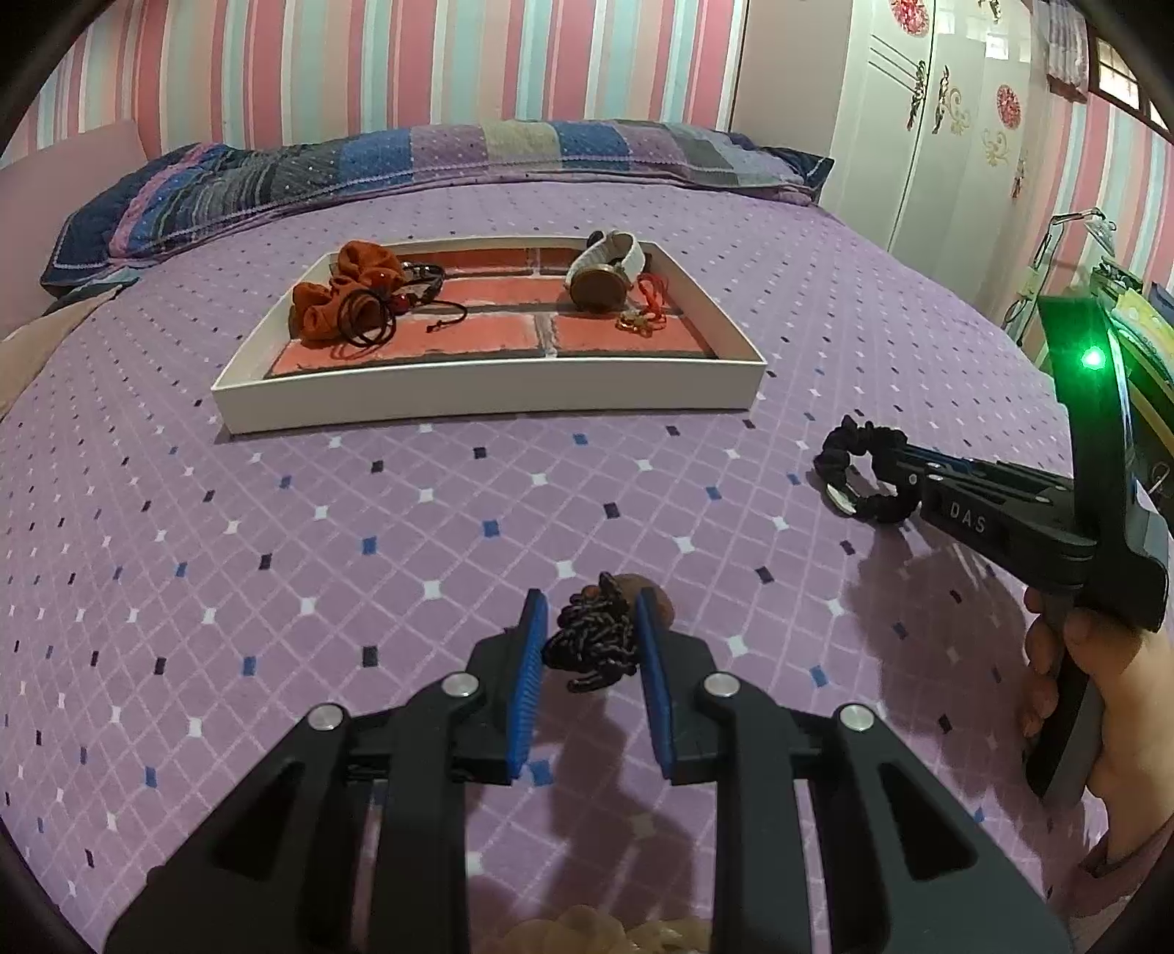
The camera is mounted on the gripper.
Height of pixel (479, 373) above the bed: 0.026 m
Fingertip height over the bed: 0.033 m
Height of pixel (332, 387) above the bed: 0.026 m
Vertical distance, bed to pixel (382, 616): 0.000 m
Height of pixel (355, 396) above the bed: 0.018 m
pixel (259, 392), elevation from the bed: 0.029 m
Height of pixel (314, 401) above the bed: 0.018 m
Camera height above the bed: 0.151 m
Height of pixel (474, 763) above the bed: 0.076 m
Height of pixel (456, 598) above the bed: 0.000 m
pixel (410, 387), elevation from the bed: 0.020 m
